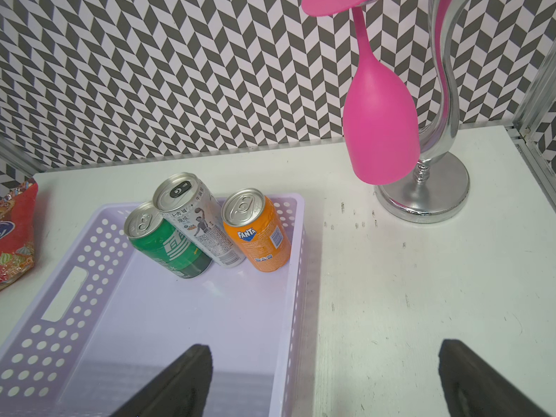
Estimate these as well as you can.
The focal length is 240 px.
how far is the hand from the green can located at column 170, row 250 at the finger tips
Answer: 286 millimetres.
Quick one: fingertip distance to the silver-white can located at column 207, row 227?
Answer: 243 millimetres.
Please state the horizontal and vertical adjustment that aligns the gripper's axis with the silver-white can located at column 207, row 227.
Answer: 132 millimetres to the left, then 58 millimetres down.
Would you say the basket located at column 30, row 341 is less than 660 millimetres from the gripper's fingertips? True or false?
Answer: True.
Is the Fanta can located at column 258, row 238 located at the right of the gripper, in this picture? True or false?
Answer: False.
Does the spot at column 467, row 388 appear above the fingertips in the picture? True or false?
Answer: False.
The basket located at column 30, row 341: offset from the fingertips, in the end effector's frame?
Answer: 353 millimetres to the left, then 175 millimetres down, then 133 millimetres forward.
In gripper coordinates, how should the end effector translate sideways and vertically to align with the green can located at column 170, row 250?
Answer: 188 millimetres to the left, then 90 millimetres down.
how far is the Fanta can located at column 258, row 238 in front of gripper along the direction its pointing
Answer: 184 millimetres.
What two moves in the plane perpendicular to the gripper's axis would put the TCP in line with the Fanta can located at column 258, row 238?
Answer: 66 millimetres to the left, then 66 millimetres down.
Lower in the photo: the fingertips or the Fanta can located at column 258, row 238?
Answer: The fingertips.
